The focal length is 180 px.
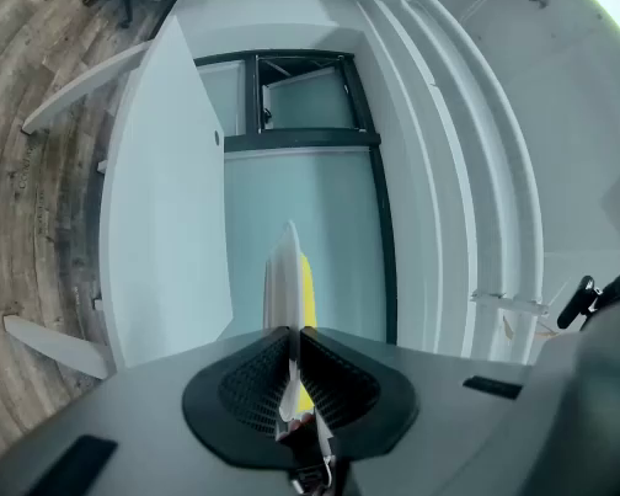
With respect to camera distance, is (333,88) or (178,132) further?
(333,88)

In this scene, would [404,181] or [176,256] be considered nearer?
[176,256]

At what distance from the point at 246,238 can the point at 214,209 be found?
0.492 m

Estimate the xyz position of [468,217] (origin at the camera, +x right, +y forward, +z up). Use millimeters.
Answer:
(863, 846, 159)

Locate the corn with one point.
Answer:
(309,297)

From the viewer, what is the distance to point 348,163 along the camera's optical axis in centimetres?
121.7

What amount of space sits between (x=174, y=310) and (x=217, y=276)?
28.7 cm

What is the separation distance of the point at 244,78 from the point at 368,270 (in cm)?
169.7

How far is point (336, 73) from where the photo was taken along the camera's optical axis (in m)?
1.263

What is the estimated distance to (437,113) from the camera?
846 mm

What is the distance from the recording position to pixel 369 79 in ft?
3.482

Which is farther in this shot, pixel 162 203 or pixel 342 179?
pixel 342 179

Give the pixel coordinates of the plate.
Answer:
(282, 277)

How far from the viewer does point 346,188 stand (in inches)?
47.92

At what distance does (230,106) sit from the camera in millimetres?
1066

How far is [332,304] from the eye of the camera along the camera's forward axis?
3.955 feet

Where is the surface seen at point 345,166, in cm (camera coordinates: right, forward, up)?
(24.8, 121.3, 56.0)

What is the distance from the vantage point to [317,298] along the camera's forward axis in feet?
3.900

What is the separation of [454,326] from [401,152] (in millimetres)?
1063
